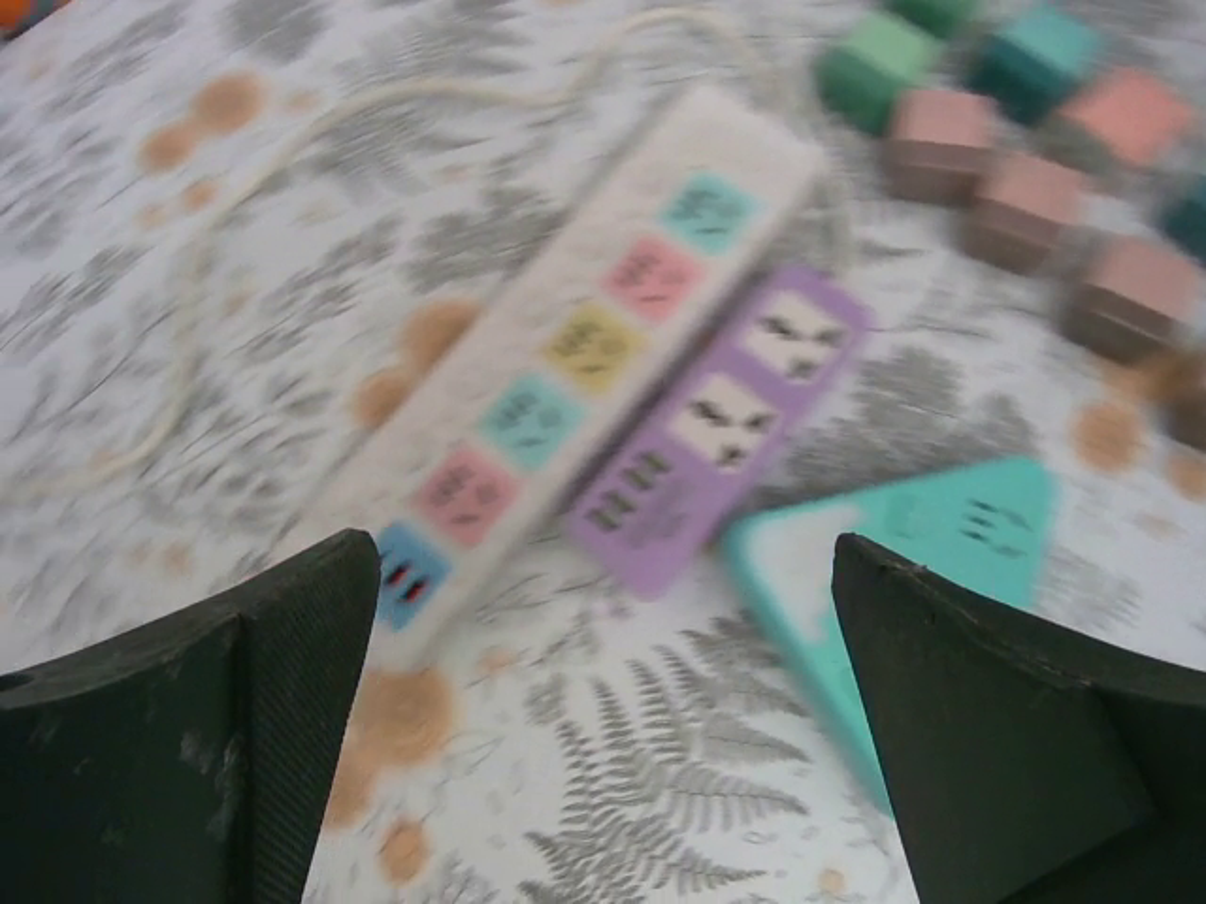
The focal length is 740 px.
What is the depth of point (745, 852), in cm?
29.5
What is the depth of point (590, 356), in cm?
32.1
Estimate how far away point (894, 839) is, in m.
0.292
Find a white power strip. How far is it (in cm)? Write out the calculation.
Location: (492, 441)
Edges: (490, 305), (625, 423)
Apparent size = sqrt((625 - 490)**2 + (423 - 305)**2) = 179 px
Actual size ~ 8.1 cm
Distance = focal length * actual size / apparent size = 740 * 8.1 / 179 = 33.5 cm
